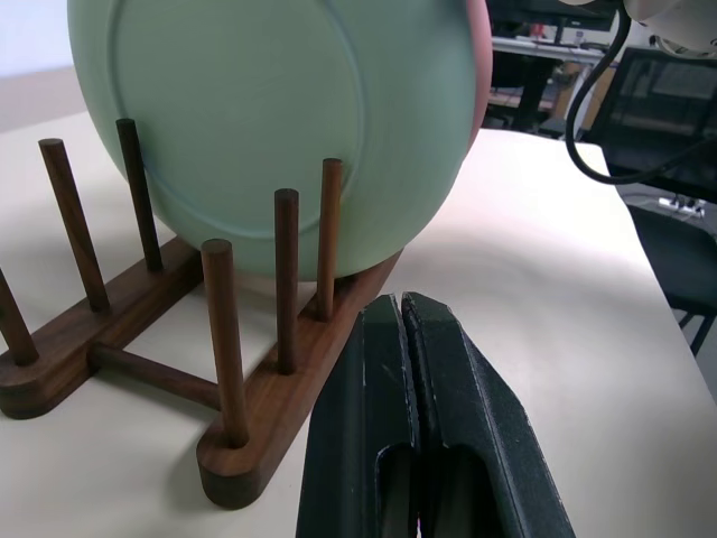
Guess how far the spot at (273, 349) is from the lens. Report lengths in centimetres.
19.0 cm

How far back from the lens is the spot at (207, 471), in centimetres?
14.2 cm

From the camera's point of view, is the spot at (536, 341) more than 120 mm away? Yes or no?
yes

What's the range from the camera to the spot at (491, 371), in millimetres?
72 mm

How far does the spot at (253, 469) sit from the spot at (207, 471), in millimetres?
15 mm

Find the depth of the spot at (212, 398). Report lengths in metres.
0.174 m

